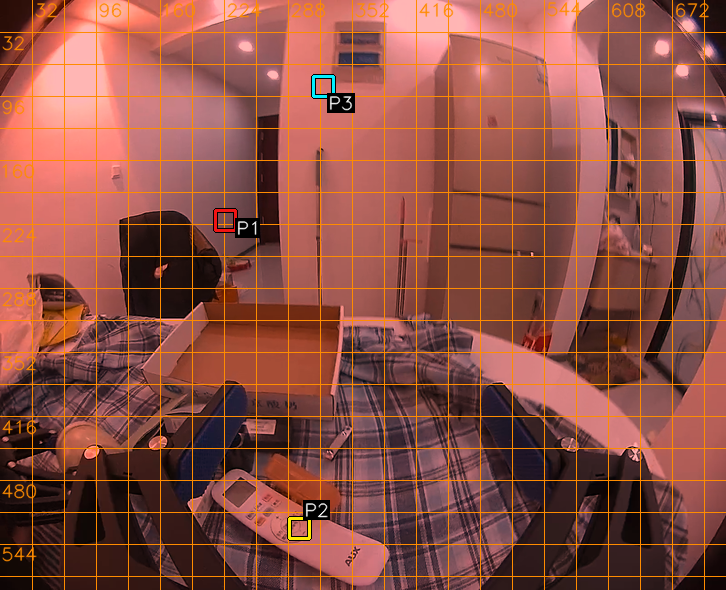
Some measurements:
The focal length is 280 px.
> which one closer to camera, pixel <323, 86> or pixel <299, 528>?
Pixel <299, 528>
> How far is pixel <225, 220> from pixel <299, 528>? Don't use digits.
Three hundred seventy-one centimetres
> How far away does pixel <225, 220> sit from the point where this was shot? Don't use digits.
Three hundred twenty centimetres
